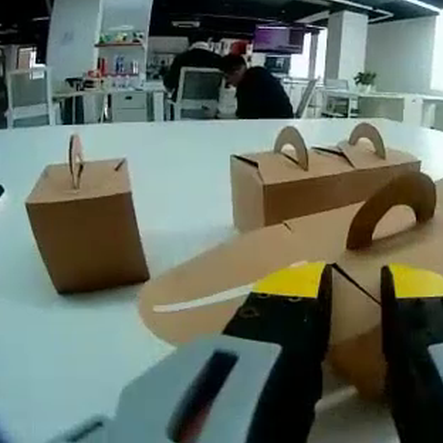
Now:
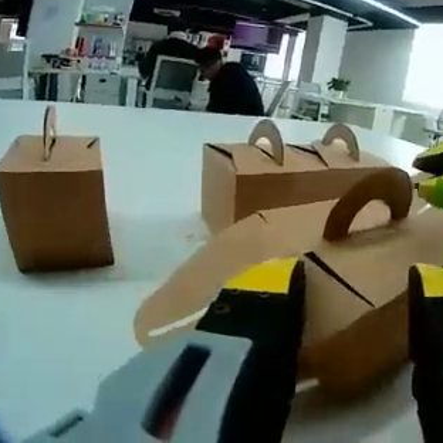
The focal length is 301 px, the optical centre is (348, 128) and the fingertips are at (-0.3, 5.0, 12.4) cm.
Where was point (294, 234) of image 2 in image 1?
[319, 243]
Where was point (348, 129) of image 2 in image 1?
[373, 127]
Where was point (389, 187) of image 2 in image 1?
[411, 192]
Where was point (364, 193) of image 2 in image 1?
[384, 200]
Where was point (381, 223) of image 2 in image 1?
[406, 227]
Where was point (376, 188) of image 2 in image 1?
[397, 193]
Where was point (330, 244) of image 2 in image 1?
[353, 253]
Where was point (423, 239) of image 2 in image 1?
out of view
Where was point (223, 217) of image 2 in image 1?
[254, 226]
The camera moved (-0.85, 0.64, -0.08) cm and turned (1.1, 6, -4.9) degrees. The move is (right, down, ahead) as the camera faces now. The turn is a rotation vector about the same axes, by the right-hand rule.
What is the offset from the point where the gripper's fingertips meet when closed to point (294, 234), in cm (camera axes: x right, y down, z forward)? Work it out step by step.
In image 1: (319, 243)
Lens distortion: small
With the camera's turn undone = (319, 243) rotated by (-1.1, -6, 4.9) degrees = (276, 247)
Disparity in x = 276 − 294 = -18 px
Pixels from centre = 276 − 348 = -72 px
Depth = (focal length × move right − pixels from centre × move ahead) / disparity = (301 × (-0.85) − (-72) × (-0.08)) / (-18) = (-255.85 − 5.76) / (-18) = -261.61 / (-18) = 14.5 cm
Right of the camera ≈ -2.8 cm
Down from the camera ≈ 5.5 cm
Offset = (right, down, depth) − fingertips = (-2.8, 5.5, 14.5) − (-0.3, 5.0, 12.4) = (-2.5, 0.5, 2.1) cm
Would the fingertips close on that exact spot? no
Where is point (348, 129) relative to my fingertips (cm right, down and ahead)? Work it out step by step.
In image 1: (373, 127)
Lens distortion: small
With the camera's turn undone = (373, 127) rotated by (-1.1, -6, 4.9) degrees = (341, 134)
Disparity in x = 341 − 348 = -7 px, too small to triangulate
Depth ≈ 34.4 cm
Right of the camera = (x − centre x) × depth / focal length = (348 − 348) × 34.4 / 301 = 0.0 cm
Down from the camera = (y − centre y) × depth / focal length = (129 − 128) × 34.4 / 301 = 0.1 cm
Offset = (right, down, depth) − fingertips = (0.0, 0.1, 34.4) − (-0.3, 5.0, 12.4) = (0.3, -4.9, 22.0) cm
Would the fingertips close on that exact spot? no
